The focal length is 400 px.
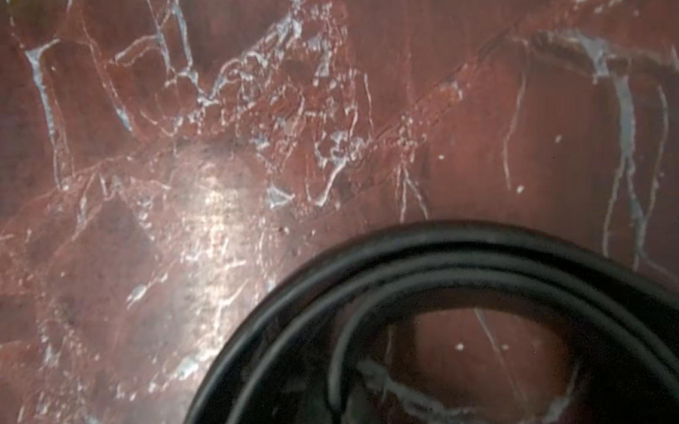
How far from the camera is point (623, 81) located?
0.117 metres

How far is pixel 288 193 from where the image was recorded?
0.126m

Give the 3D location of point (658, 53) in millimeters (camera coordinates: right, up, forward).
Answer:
(94, 44, 117)

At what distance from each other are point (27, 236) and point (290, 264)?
0.293 feet

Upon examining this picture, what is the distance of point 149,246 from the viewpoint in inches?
5.08

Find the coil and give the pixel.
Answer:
[452, 255]

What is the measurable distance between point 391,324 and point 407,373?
1.3 centimetres

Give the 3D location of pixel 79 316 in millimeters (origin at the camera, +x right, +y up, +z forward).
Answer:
(-82, -30, 130)

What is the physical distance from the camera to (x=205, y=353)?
12.6 cm

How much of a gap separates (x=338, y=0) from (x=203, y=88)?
2.06 inches

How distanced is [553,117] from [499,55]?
0.024 meters

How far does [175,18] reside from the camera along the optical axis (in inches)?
5.23

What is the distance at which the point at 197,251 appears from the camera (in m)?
0.127

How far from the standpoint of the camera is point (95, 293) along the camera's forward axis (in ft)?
0.427

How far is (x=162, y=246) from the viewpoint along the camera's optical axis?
129mm
